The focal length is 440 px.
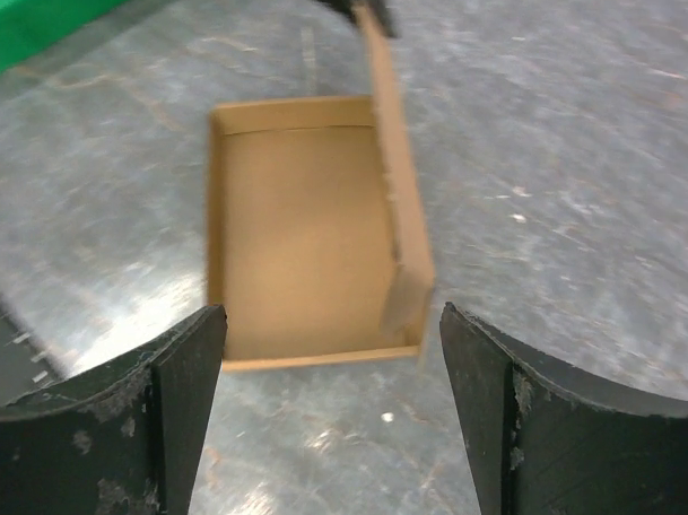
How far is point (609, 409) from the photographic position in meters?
0.07

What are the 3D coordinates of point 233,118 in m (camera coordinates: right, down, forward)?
(-0.088, -0.111, 0.350)

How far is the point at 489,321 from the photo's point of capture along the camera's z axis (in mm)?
363

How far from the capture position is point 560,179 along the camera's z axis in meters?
0.40

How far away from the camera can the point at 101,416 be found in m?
0.07

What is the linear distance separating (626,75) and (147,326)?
49.5cm

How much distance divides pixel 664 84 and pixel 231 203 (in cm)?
43.6

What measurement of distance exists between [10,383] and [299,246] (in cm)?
22.7

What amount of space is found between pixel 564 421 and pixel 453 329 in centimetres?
6.6

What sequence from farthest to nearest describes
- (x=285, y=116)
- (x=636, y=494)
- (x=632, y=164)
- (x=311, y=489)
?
(x=632, y=164) > (x=285, y=116) > (x=311, y=489) > (x=636, y=494)

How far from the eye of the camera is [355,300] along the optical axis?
0.35 metres

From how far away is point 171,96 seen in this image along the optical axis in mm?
368

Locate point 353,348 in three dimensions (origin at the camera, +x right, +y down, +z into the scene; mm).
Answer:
(7, 70, 339)

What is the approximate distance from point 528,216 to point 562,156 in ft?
0.23

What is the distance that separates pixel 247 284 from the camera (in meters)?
0.34

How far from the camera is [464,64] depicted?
41.2 centimetres

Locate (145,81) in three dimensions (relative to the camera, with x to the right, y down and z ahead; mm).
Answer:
(-167, -148, 368)

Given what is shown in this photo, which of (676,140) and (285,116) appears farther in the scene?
(676,140)

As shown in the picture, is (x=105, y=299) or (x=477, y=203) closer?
(x=105, y=299)

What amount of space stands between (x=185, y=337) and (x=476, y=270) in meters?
0.30

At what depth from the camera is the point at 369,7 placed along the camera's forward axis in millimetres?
182

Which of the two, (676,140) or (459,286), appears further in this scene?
(676,140)

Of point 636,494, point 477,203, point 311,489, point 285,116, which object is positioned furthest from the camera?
point 477,203
